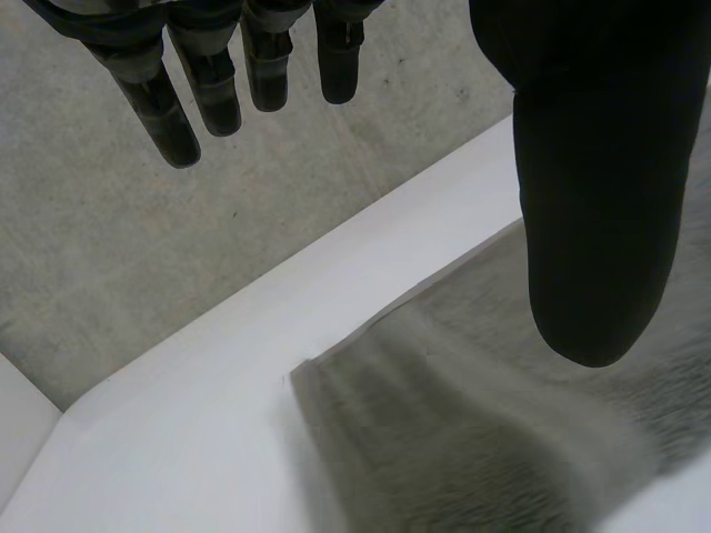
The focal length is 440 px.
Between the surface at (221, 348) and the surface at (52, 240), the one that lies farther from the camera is the surface at (52, 240).
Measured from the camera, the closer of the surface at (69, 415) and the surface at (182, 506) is the surface at (182, 506).
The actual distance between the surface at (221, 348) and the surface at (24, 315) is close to 31cm.
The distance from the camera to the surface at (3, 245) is 56cm.
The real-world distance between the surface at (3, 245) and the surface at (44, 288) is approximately 7cm.
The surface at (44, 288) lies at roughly 59cm from the camera.
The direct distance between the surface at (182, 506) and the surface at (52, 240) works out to 46cm.
